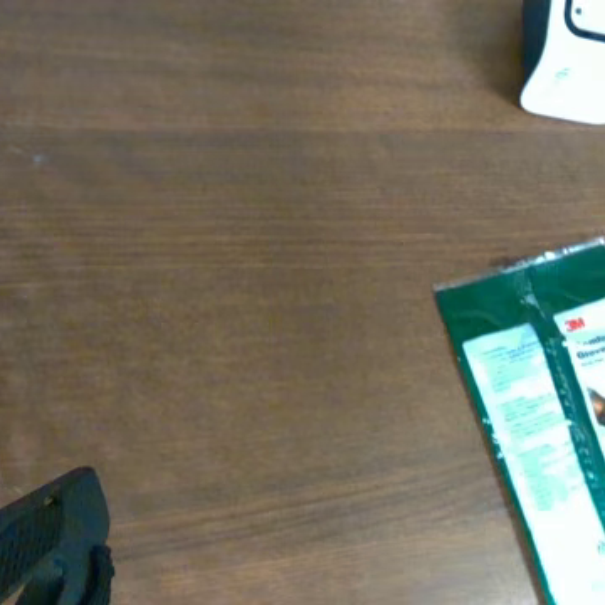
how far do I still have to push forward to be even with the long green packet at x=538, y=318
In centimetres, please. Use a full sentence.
Moving straight along its axis, the tool tip reaches the level of the long green packet at x=538, y=318 after 26.7 cm.

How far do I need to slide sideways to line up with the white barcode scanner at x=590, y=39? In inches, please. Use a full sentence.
The side-to-side move that centers the gripper on the white barcode scanner at x=590, y=39 is 5.9 in right.

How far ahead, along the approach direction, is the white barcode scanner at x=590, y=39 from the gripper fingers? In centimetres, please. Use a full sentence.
The approach depth from the fingertips to the white barcode scanner at x=590, y=39 is about 35.5 cm.

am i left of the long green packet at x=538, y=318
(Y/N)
Y.

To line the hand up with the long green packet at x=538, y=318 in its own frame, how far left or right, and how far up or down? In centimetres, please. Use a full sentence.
To line the gripper up with the long green packet at x=538, y=318 in its own frame, it should move 11.1 cm right and 10.4 cm down.

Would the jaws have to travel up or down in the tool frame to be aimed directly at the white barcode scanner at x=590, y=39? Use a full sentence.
For pointing at the white barcode scanner at x=590, y=39, the required vertical shift in gripper coordinates is up.

